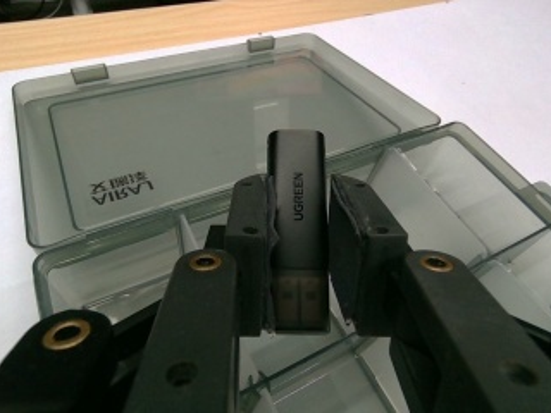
**Question:** Quick one: depth of pixel <107, 67>? Round it.
**Answer:** The depth of pixel <107, 67> is 9 in.

**Question:** how far away is pixel <176, 43> from pixel <340, 238>
Round it.
**Answer:** Pixel <340, 238> and pixel <176, 43> sit about 10 in from each other.

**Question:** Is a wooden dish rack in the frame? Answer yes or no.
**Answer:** No

**Question:** Locate the black UGREEN adapter with one point.
**Answer:** <297, 207>

